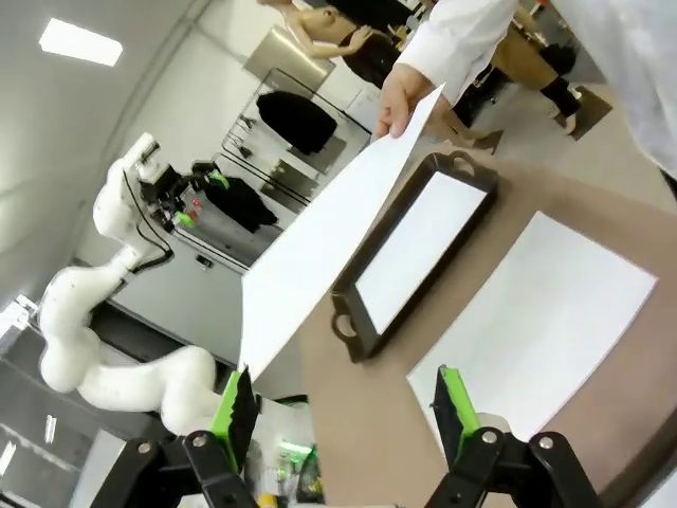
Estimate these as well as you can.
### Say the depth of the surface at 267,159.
4.19 m, roughly.

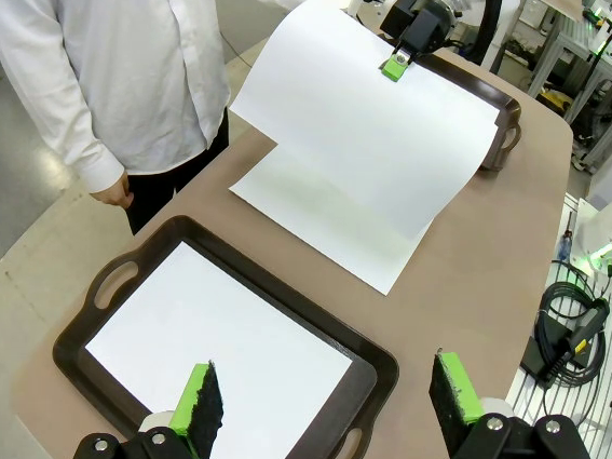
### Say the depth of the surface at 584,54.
1.64 m, roughly.

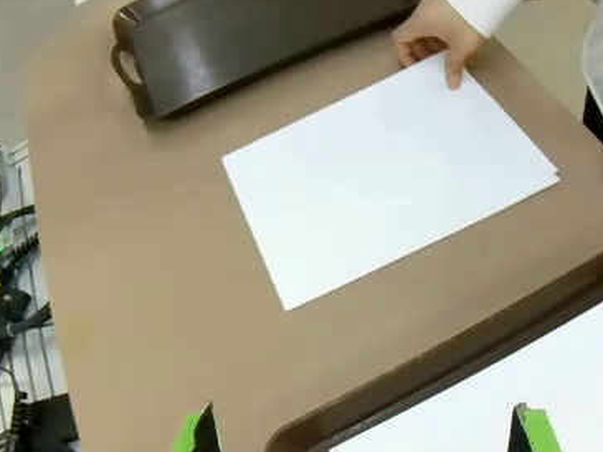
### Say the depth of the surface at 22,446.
0.65 m, roughly.

